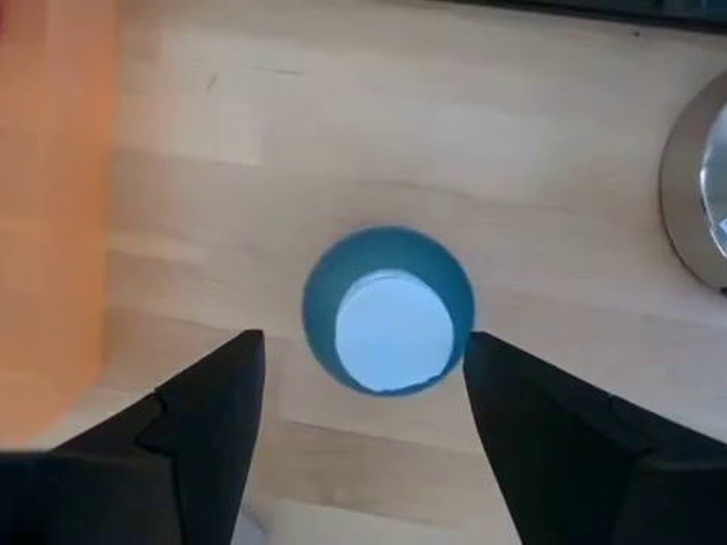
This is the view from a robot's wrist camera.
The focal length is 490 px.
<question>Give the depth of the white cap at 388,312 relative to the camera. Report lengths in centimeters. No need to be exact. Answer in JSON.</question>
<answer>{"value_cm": 12}</answer>
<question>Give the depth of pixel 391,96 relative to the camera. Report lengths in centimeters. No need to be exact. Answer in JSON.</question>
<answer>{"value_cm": 27}</answer>
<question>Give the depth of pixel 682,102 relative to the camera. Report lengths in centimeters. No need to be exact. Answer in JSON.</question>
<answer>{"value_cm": 27}</answer>
